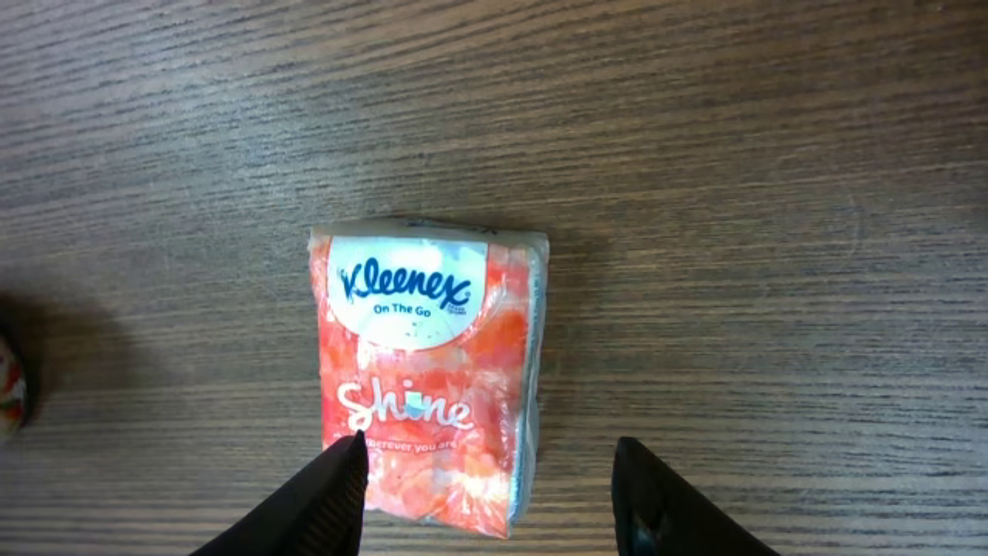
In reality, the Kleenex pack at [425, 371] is 5.2 centimetres wide.
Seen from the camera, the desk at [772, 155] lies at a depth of 11.4 centimetres.
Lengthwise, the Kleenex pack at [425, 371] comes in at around 7.5 centimetres.
